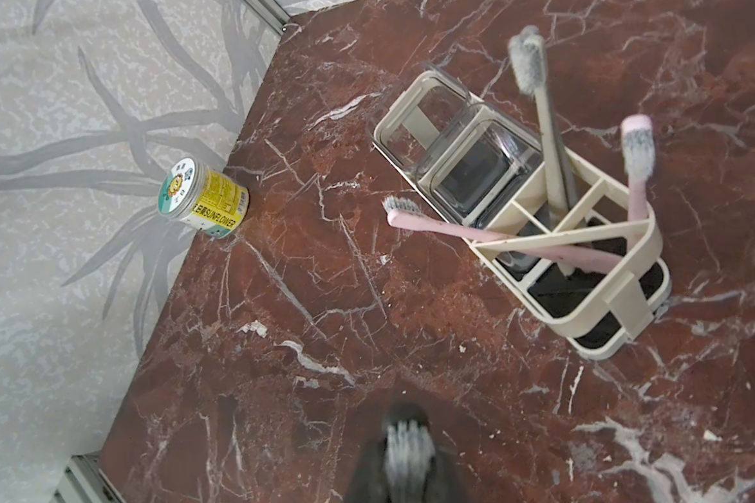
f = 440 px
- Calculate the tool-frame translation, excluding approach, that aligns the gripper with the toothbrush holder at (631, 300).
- 131 mm to the right, 66 mm down
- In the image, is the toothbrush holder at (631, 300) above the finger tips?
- yes
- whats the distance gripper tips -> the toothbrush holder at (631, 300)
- 203 mm
